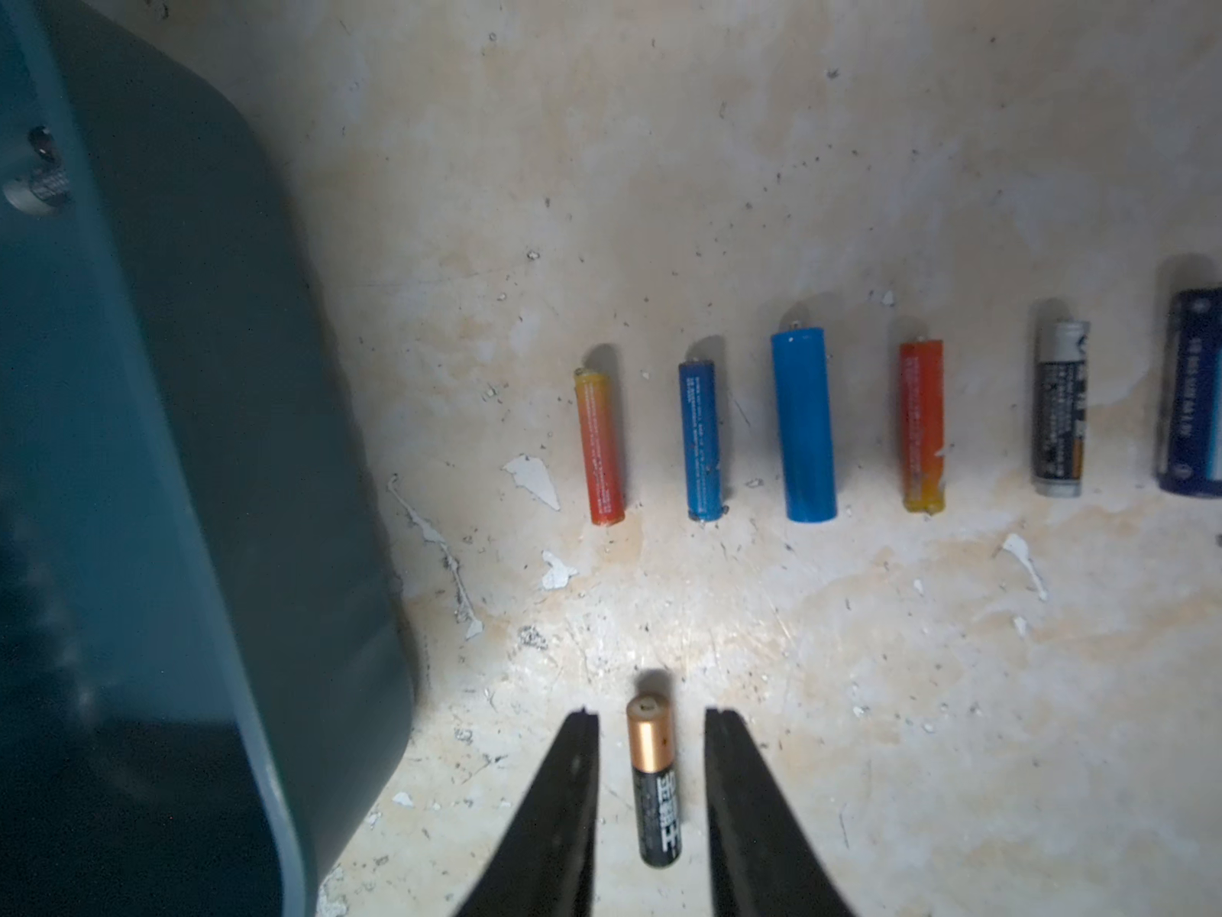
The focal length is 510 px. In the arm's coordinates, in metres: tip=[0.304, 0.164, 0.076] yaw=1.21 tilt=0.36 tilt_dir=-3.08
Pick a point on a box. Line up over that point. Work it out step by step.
Box: pixel (117, 477)
Spot straight below the gripper: (663, 595)
Gap right in the image ≈ -0.190 m
Gap up in the image ≈ 0.031 m
Image right, in the arm's axes = (cos(yaw), sin(yaw)) = (cos(1.21), sin(1.21)) = (0.353, 0.936)
Image up, in the arm's axes = (-sin(yaw), cos(yaw)) = (-0.936, 0.353)
Move = gap right × image right + gap up × image up = -0.190 × (0.353, 0.936) + 0.031 × (-0.936, 0.353) = (-0.096, -0.167) m
Target = tip + move = (0.304, 0.164) + (-0.096, -0.167) = (0.208, -0.003) m
Distance to move = √((-0.096)² + (-0.167)²) = 0.193 m
Lined up before moving (within 0.02 m)? 0.193 ≥ 0.02, so no
